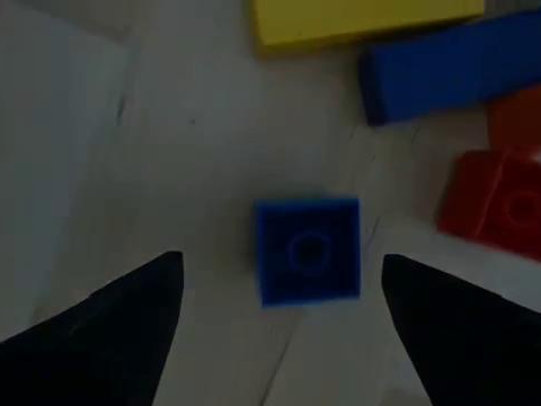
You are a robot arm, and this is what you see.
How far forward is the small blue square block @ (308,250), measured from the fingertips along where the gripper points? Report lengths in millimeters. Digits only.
11
